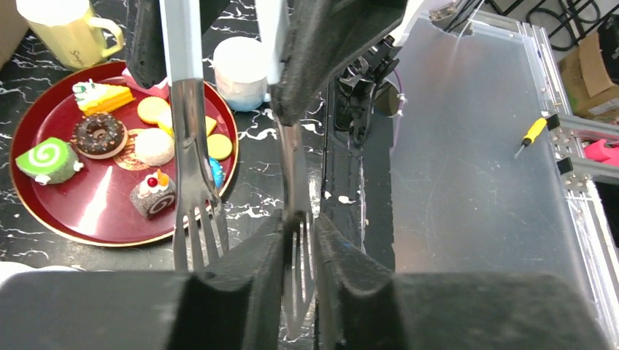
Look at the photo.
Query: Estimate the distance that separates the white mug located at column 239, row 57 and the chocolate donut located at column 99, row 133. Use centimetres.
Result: 23.4 centimeters
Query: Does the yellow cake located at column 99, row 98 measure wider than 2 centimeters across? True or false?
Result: true
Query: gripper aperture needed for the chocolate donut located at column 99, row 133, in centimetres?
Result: 6.6 centimeters
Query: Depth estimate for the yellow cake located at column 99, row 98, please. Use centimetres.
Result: 46.1 centimeters
